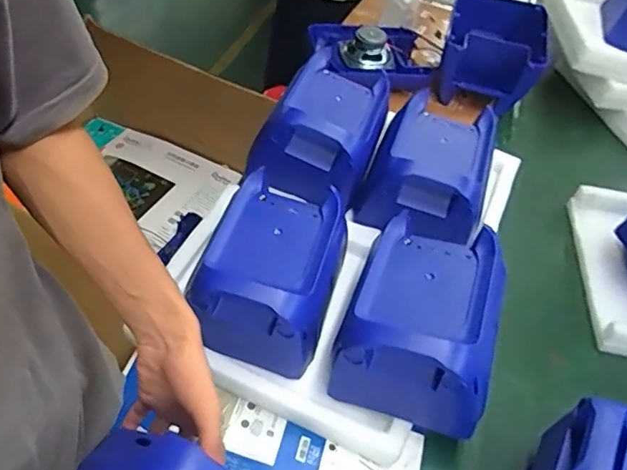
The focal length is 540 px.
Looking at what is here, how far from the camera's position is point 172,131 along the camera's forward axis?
1320 millimetres

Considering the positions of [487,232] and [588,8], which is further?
[588,8]

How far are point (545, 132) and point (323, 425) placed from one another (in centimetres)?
88.2

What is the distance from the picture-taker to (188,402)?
41.9 centimetres

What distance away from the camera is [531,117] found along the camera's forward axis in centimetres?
122.9

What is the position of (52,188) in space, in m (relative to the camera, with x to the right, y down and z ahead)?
(-0.201, -0.036, 0.398)

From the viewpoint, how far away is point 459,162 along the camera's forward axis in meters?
0.780

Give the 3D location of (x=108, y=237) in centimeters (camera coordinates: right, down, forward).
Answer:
(-16.6, 0.2, 41.8)

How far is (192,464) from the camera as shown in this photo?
1.173ft

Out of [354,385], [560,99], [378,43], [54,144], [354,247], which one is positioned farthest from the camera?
[560,99]

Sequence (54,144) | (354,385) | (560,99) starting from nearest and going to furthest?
(54,144)
(354,385)
(560,99)

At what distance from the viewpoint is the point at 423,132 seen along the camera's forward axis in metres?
0.831

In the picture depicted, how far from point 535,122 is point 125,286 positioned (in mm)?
1043

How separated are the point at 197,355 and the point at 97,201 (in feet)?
0.489

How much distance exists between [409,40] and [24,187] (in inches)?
36.60

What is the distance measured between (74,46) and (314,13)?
117.4 centimetres

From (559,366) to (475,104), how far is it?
0.557m

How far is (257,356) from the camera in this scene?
0.629 metres

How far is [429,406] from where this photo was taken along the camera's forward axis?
1.864ft

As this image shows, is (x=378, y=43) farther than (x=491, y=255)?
Yes

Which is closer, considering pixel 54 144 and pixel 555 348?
pixel 54 144

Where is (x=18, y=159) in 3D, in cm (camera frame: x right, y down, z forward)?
(-22.2, -5.7, 38.6)

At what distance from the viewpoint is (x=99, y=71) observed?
1.329ft
